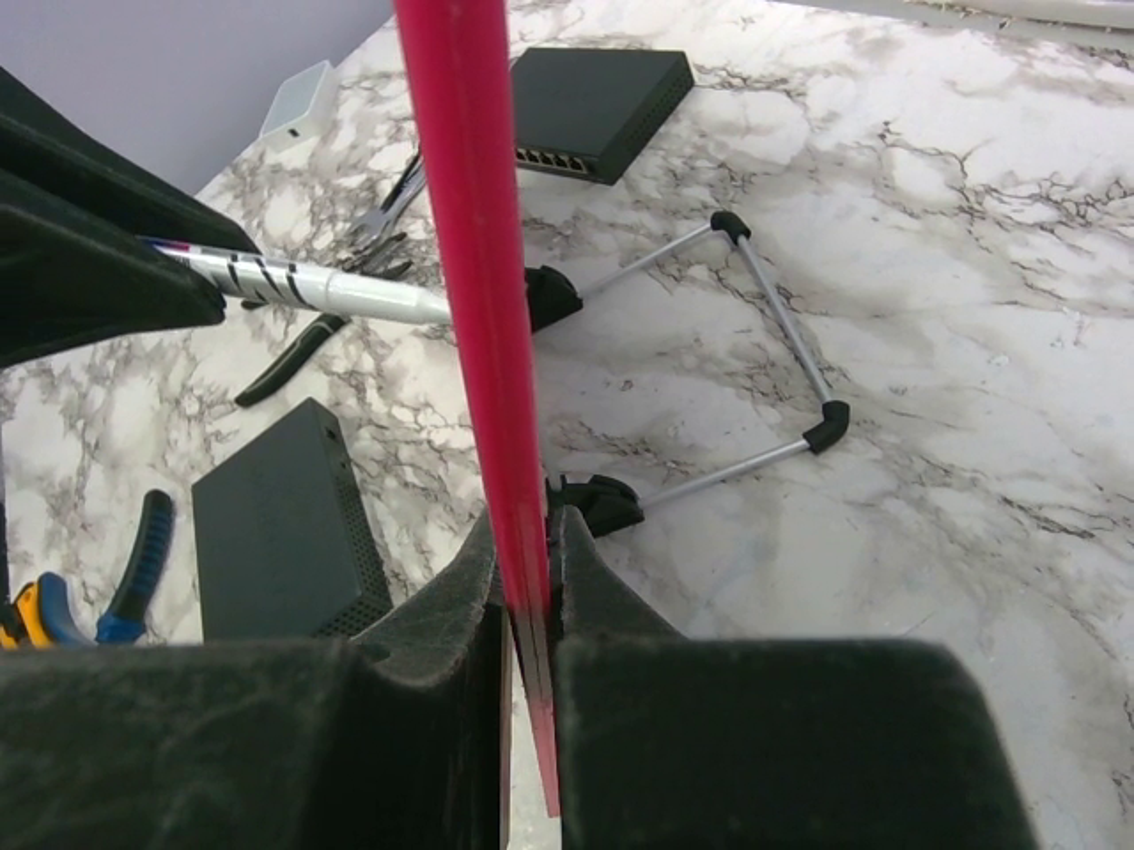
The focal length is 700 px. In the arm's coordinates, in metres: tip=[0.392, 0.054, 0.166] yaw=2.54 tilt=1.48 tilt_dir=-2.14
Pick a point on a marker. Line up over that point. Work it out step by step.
Marker: pixel (241, 275)
Going straight down, the gripper lands at: (720, 690)
Gap right in the image ≈ -0.050 m
Gap up in the image ≈ 0.046 m
Image right, in the arm's axes = (cos(yaw), sin(yaw)) = (cos(2.54), sin(2.54)) = (-0.824, 0.566)
Image up, in the arm's axes = (-sin(yaw), cos(yaw)) = (-0.566, -0.824)
Move = gap right × image right + gap up × image up = -0.050 × (-0.824, 0.566) + 0.046 × (-0.566, -0.824) = (0.015, -0.066) m
Goal = tip + move = (0.392, 0.054) + (0.015, -0.066) = (0.407, -0.012) m
Distance to move = √(0.015² + (-0.066)²) = 0.068 m
Lined up before the move (within 0.02 m)? 0.068 ≥ 0.02, so no
